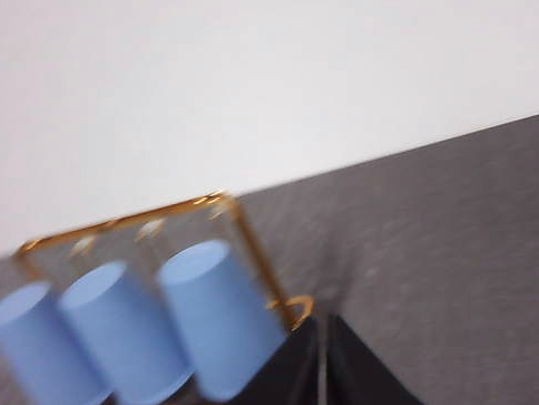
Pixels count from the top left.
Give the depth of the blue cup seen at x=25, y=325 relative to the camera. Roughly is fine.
41 centimeters
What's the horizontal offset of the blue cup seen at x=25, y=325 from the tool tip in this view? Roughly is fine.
Left 24 centimeters
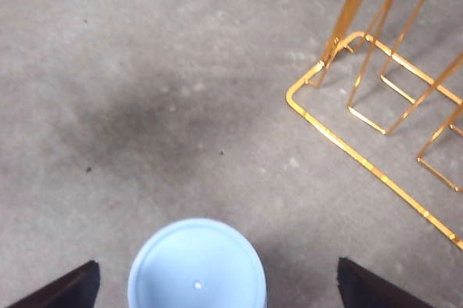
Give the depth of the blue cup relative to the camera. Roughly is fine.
18 centimeters
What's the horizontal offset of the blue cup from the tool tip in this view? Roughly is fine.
Left 1 centimeter
